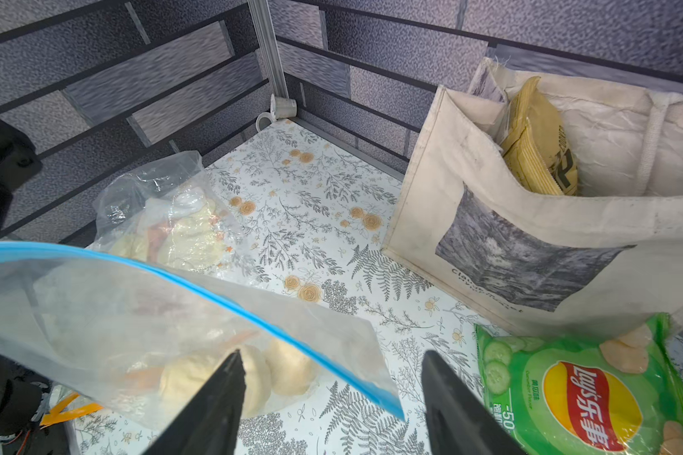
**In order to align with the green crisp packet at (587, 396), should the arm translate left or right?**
Pretty sure it's right.

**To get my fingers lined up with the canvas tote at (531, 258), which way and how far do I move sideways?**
Estimate: 22.8 centimeters to the right.

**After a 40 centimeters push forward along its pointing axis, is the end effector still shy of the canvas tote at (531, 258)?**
No

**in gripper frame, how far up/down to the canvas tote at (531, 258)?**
Shift 10.3 centimeters down.

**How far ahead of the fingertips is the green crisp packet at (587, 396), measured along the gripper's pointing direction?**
It's 11.8 centimeters.

